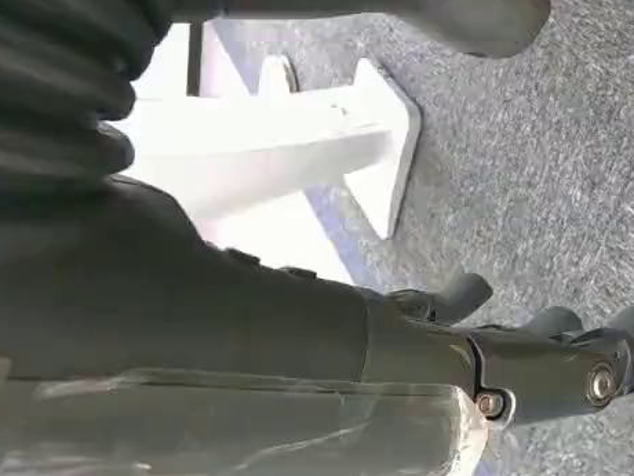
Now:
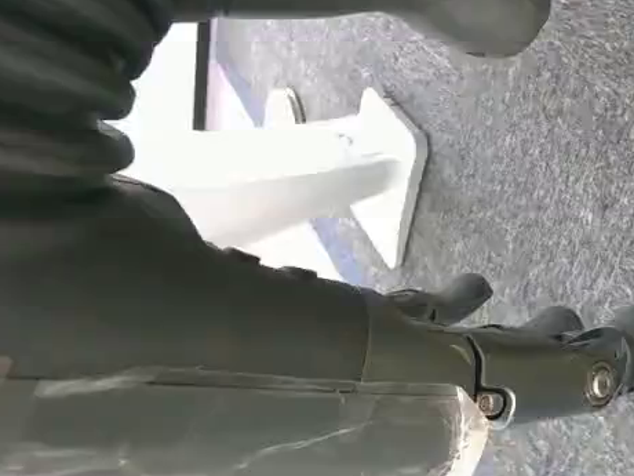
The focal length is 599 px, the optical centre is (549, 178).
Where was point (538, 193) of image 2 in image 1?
[528, 170]
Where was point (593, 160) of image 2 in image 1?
[583, 139]
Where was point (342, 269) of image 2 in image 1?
[334, 240]
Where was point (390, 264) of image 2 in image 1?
[381, 234]
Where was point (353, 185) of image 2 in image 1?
[346, 155]
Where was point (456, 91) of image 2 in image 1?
[451, 65]
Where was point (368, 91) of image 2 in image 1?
[363, 62]
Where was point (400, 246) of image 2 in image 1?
[391, 217]
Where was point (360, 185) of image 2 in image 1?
[353, 156]
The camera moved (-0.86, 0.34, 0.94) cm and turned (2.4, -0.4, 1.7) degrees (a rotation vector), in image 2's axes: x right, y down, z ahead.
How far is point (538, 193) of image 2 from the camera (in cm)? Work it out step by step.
Same point in image 1: (528, 170)
Lens distortion: small
Corrected for the turn = (528, 170) rotated by (-2.4, 0.4, -1.7) degrees = (532, 196)
Parallax in x = 532 − 538 = -6 px, too small to triangulate
Depth ≈ 87.8 cm
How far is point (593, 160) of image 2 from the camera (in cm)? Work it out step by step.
Same point in image 1: (583, 139)
Lens distortion: small
Corrected for the turn = (583, 139) rotated by (-2.4, 0.4, -1.7) degrees = (586, 163)
Parallax in x = 586 − 593 = -7 px, too small to triangulate
Depth ≈ 78.6 cm
